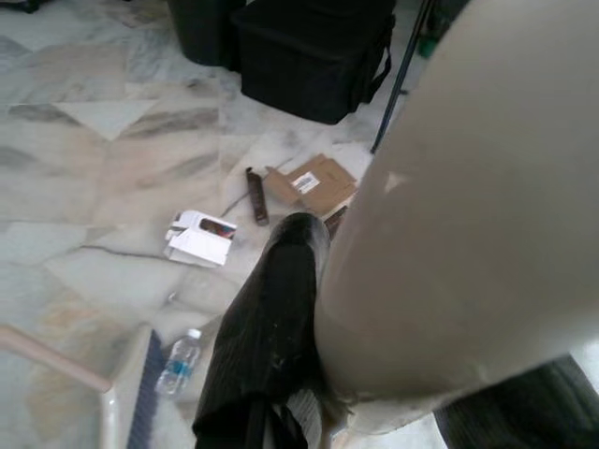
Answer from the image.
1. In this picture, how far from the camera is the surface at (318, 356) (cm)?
It's roughly 7.4 cm from the lens.
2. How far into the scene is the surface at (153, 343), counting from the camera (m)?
Estimated at 0.706 m.
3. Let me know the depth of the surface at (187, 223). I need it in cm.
Around 82.1 cm.
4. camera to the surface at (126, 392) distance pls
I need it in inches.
About 21.7 in from the camera.
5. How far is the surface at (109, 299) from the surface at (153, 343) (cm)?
Around 16.1 cm, point to point.
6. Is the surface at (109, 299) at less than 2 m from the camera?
Yes.
